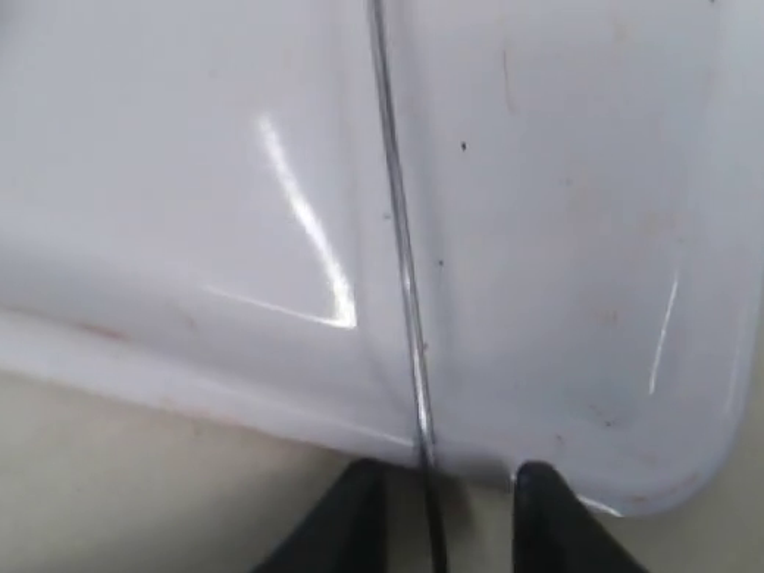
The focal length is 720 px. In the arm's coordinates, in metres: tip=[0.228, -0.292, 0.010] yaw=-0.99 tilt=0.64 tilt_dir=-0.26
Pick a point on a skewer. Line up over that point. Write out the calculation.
Skewer: pixel (400, 237)
Spot straight below the gripper: (429, 502)
Gap right in the image ~ -0.005 m
Gap up in the image ~ 0.047 m
Image right, in the arm's axes = (cos(yaw), sin(yaw)) = (cos(-0.99), sin(-0.99)) = (0.549, -0.836)
Image up, in the arm's axes = (-sin(yaw), cos(yaw)) = (0.836, 0.549)
Move = gap right * image right + gap up * image up = -0.005 * (0.549, -0.836) + 0.047 * (0.836, 0.549) = (0.037, 0.030) m
Target = tip + move = (0.228, -0.292) + (0.037, 0.030) = (0.265, -0.262) m
Length of the move = sqrt(0.037**2 + 0.030**2) = 0.048 m
Lined up to begin with (within 0.02 m)? 0.048 >= 0.02, so no
